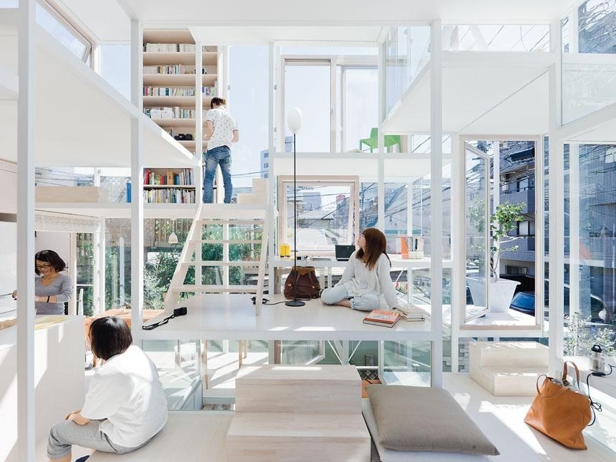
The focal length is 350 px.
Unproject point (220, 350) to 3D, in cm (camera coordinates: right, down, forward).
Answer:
(-101, 138, 404)

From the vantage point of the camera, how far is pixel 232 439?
1.78 metres

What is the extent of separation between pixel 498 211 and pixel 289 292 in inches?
115

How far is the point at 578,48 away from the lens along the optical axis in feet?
8.89

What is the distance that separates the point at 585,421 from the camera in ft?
8.81

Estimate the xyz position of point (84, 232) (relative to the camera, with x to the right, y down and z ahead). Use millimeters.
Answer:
(-3880, 32, 5990)

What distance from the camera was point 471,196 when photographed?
15.5 feet

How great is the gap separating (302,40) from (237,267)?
140 inches

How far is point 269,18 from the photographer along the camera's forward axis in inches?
105

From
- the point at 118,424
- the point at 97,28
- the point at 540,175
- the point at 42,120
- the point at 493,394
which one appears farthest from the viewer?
the point at 97,28

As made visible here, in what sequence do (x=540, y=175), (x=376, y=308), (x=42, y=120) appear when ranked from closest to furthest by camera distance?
(x=42, y=120)
(x=376, y=308)
(x=540, y=175)

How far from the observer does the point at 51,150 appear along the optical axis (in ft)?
11.0

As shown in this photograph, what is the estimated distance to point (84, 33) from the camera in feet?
18.2

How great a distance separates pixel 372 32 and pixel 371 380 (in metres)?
4.25

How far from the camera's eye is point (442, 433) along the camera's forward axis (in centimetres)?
190

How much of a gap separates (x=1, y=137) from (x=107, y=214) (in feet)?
10.4

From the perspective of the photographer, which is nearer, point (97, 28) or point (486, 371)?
point (486, 371)

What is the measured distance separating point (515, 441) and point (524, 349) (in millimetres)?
1397

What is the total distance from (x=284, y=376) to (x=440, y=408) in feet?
3.07

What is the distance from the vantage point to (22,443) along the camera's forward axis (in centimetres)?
123

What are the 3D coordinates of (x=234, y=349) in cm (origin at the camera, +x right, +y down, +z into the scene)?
(-85, 136, 404)

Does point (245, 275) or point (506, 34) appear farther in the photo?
point (245, 275)
